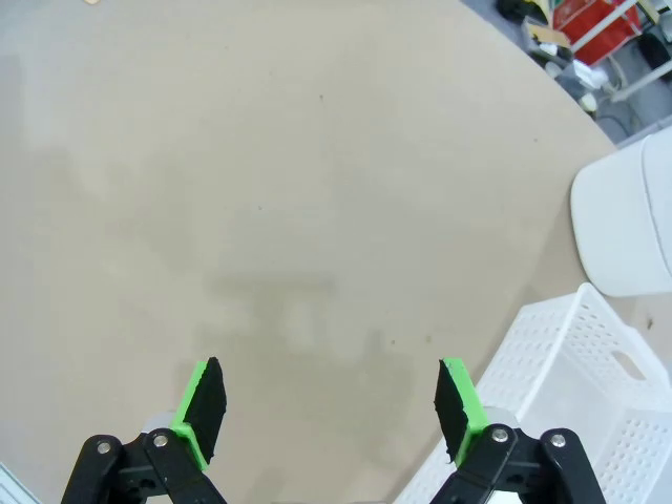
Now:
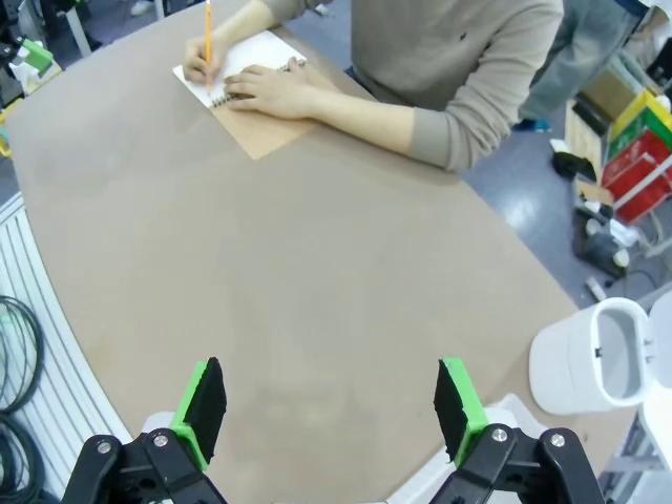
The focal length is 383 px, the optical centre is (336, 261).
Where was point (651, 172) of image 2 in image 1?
[610, 13]
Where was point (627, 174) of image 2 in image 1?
[582, 16]
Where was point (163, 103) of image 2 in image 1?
out of view
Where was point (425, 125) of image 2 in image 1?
out of view
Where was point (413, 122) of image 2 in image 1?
out of view
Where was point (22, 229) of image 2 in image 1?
out of view
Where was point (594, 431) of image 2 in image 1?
[657, 310]
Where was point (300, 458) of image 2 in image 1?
[244, 460]
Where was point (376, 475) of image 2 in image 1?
[377, 456]
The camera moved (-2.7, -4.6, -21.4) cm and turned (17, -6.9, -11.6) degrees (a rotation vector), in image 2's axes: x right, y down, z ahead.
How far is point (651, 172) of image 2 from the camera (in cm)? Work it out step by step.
Same point in image 1: (610, 13)
Lens distortion: too large to triangulate
Depth by eye ≈ 148.8 cm
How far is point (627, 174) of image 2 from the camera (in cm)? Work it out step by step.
Same point in image 1: (582, 16)
Lens distortion: too large to triangulate
Depth by eye ≈ 162.9 cm
